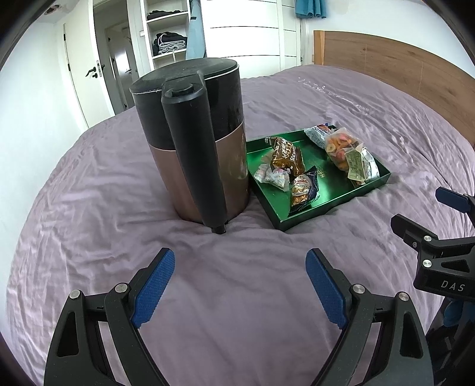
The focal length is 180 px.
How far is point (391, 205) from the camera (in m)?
0.254
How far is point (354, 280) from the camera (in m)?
0.178
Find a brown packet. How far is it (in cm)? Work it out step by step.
Pixel: (285, 154)
Edge pixels: (282, 137), (290, 181)
Size in pixels = √((290 - 282)² + (181 - 137)²) = 45 px
Actual size ≈ 8.6 cm
Depth = focal length × actual size / size in pixels = 180 × 8.6 / 45 = 34.4 cm
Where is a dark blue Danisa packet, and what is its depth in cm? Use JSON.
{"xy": [303, 188], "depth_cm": 28.3}
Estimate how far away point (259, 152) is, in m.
0.406
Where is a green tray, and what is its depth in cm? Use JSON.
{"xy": [329, 205], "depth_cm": 26.4}
